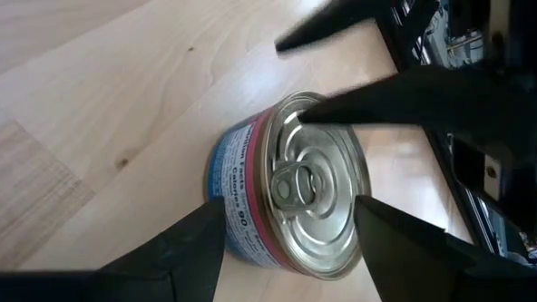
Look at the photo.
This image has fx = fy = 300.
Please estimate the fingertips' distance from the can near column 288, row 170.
approx 20 millimetres
